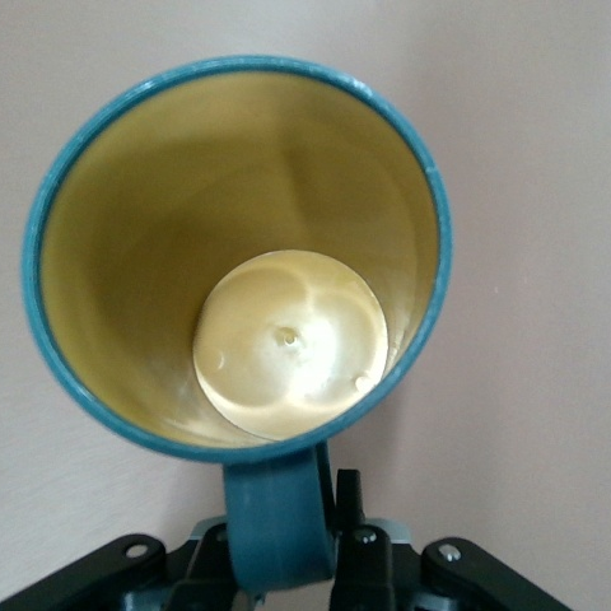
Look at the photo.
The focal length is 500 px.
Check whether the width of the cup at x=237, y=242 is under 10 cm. Yes.
